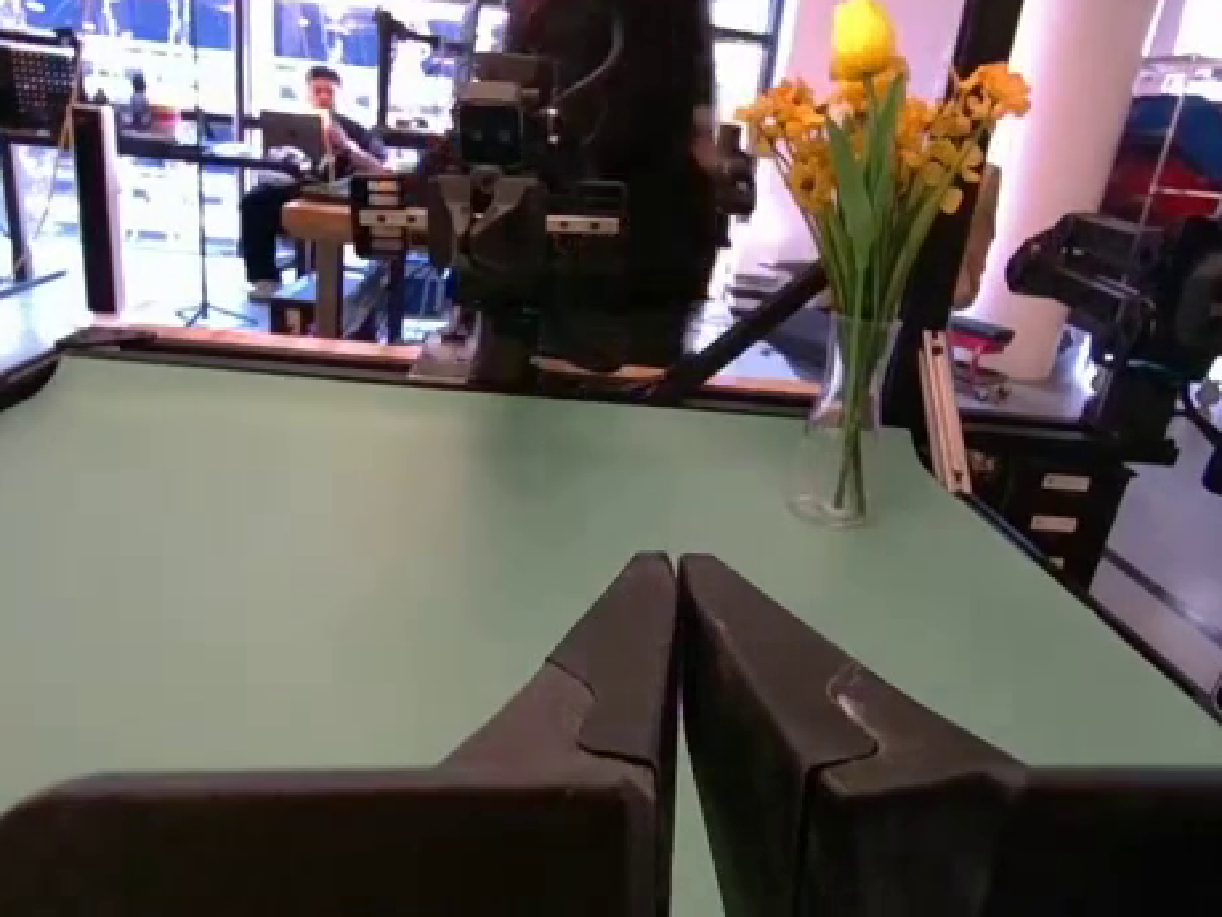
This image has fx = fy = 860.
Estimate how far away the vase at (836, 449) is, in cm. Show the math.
True size ≈ 14.0 cm
Edges: (827, 524), (854, 321)
Apparent size = √((854 − 827)² + (524 − 321)²) = 205 px
Depth = focal length × true size / apparent size = 860 × 14.0 / 205 = 58.7 cm
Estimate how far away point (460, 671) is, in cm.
39.5
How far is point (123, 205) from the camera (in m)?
3.606
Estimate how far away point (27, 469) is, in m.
0.531
